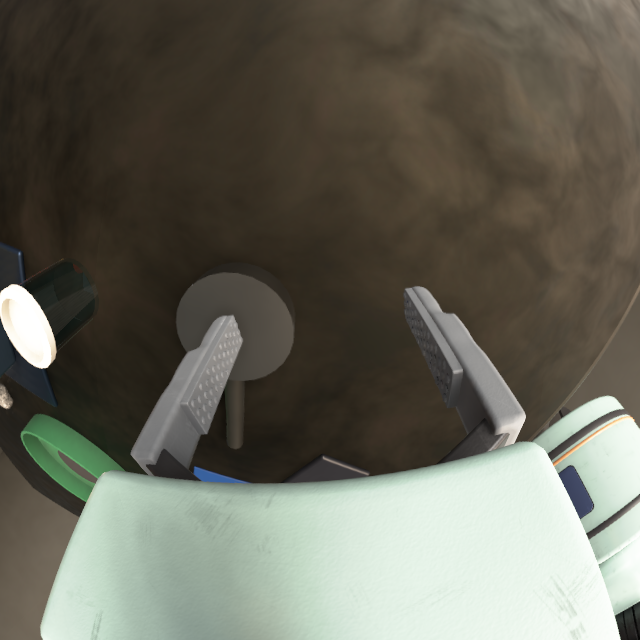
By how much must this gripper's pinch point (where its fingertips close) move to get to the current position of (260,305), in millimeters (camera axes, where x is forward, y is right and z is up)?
(30, -34, 6)

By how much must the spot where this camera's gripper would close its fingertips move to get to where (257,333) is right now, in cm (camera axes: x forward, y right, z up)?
(3.8, -3.8, -1.0)

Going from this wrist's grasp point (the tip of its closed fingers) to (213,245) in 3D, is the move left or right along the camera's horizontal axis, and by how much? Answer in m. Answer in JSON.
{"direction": "left", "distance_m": 0.067}

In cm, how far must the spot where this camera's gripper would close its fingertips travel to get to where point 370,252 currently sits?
6.2

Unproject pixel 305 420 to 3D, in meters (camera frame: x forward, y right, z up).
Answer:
(0.246, -0.013, -0.090)

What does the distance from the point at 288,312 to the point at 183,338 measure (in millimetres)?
72

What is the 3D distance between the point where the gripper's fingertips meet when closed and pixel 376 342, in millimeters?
82

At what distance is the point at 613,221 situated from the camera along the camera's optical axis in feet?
0.475

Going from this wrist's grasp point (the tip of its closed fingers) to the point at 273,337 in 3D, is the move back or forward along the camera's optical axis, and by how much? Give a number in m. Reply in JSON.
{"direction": "forward", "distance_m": 0.039}

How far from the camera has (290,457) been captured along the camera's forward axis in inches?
10.89

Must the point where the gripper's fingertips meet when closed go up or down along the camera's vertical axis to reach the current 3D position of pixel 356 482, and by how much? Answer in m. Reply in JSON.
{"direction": "down", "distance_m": 0.026}

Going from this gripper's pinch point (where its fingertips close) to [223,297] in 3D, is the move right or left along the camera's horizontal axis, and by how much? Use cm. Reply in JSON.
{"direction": "left", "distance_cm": 5.6}

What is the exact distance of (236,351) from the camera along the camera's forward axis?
13.0cm

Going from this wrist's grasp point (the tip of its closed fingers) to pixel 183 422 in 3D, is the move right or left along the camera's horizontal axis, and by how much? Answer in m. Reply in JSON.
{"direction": "left", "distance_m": 0.044}

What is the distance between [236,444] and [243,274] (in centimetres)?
17.1

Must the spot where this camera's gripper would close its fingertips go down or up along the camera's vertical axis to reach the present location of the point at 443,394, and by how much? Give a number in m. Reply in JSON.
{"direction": "down", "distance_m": 0.026}

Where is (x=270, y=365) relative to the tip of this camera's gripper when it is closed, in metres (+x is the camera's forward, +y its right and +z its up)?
(0.048, -0.032, -0.031)

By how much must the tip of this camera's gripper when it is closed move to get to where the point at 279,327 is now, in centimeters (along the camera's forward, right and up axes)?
(3.6, -2.4, -0.6)

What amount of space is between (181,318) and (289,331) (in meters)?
0.069

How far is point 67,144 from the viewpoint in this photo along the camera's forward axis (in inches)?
4.88
